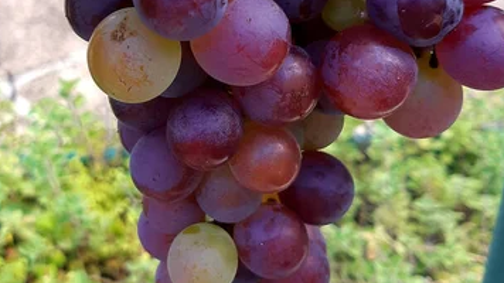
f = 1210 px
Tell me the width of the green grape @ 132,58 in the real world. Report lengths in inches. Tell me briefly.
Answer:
To grasp the green grape @ 132,58, the gripper must open about 0.8in.
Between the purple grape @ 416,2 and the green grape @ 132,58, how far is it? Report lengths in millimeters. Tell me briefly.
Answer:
The real-world distance between the green grape @ 132,58 and the purple grape @ 416,2 is approximately 63mm.
